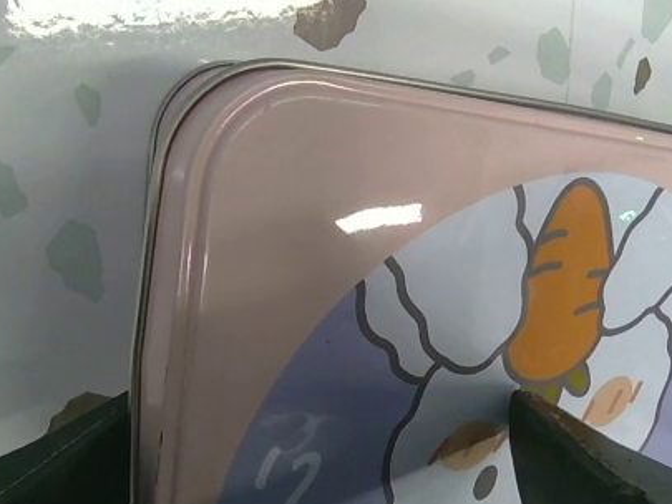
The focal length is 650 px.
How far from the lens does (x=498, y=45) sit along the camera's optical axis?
19.4 cm

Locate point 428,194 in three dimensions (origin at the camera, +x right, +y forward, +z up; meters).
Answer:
(0.018, 0.126, 0.011)

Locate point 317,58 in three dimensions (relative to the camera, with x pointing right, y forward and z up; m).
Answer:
(-0.004, 0.167, 0.049)

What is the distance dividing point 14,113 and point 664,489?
0.137 meters

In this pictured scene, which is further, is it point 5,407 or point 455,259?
point 5,407

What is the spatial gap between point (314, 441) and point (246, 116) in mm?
64

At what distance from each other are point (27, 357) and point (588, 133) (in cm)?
13.8

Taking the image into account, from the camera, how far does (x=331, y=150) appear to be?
11.5 cm

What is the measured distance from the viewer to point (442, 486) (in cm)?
14.7

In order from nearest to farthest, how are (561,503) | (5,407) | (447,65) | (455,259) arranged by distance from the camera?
(561,503) → (455,259) → (5,407) → (447,65)

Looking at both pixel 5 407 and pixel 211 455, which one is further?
pixel 5 407

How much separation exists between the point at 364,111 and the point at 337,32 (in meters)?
0.060

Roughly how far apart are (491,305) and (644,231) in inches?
1.91

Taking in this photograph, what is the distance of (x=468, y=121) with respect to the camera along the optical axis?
12.6 centimetres

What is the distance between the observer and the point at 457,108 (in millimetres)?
125

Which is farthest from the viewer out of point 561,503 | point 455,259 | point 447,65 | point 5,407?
point 447,65

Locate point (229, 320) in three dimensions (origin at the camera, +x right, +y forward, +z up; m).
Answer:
(-0.018, 0.114, -0.012)

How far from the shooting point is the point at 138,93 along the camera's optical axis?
0.487 feet

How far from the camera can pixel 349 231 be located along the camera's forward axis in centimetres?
12.0

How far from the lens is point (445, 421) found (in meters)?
0.142

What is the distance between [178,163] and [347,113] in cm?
3.0

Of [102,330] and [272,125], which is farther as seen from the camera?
[102,330]

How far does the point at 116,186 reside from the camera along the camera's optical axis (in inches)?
5.98
